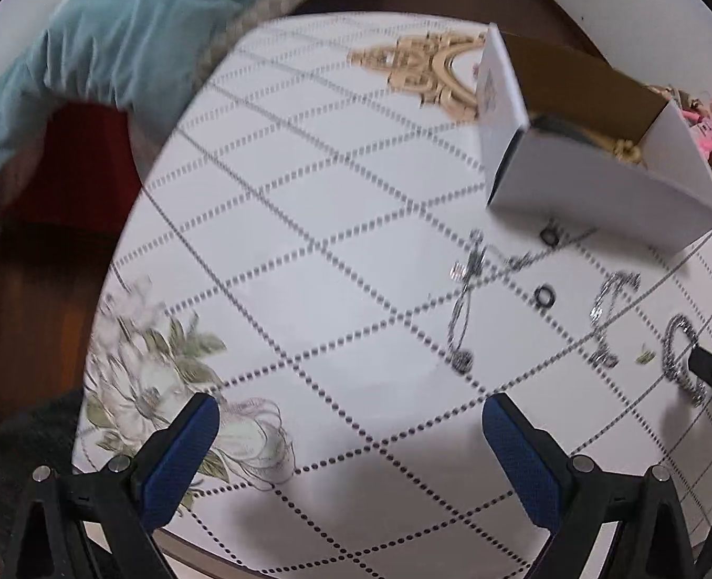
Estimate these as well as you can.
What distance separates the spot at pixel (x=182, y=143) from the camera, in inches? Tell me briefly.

About 9.0 in.

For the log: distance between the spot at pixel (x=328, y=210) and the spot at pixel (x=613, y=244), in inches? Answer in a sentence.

It's about 7.8 in.

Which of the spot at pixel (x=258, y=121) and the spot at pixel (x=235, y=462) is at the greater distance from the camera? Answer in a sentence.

The spot at pixel (x=258, y=121) is the more distant one.

